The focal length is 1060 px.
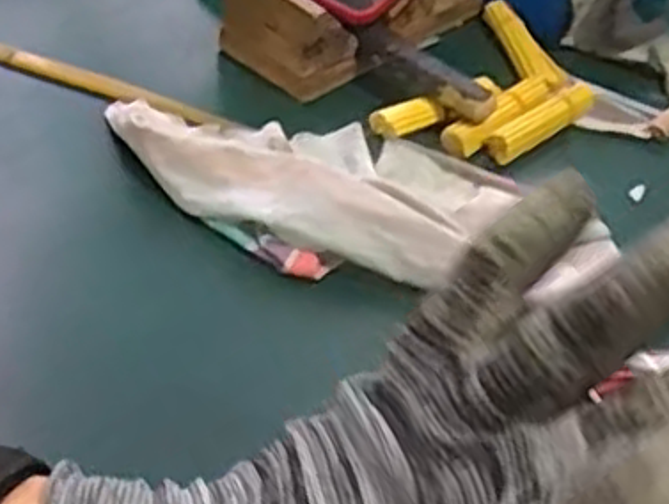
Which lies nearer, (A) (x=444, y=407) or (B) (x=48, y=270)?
(A) (x=444, y=407)

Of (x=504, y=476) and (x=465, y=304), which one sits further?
(x=465, y=304)

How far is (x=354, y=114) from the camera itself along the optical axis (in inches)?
26.20

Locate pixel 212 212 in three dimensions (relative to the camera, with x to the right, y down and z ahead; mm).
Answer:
(-67, -22, 573)

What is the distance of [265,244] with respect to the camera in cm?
56.6

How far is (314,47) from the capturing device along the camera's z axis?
663 millimetres

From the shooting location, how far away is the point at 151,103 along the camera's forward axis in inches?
25.00

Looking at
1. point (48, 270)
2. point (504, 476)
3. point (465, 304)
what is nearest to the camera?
point (504, 476)

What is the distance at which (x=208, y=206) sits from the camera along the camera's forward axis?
57.3cm

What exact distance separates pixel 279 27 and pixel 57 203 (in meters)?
0.186

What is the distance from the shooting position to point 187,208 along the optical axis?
57.6cm

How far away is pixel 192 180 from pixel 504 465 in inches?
14.76

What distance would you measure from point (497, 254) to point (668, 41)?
603mm

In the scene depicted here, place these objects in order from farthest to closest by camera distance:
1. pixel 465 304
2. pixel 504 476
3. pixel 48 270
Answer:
pixel 48 270 → pixel 465 304 → pixel 504 476

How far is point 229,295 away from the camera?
1.843 ft

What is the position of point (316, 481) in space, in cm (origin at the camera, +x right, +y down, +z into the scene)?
(-0.4, 5.1, 24.3)

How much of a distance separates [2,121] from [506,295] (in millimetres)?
443

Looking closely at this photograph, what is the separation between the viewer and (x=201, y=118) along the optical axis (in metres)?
0.645

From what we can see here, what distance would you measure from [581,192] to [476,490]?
0.074 metres

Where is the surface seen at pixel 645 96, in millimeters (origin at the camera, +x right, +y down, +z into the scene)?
(217, -110, 767)

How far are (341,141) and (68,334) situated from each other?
22.1cm

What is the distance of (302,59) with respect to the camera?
0.666 metres
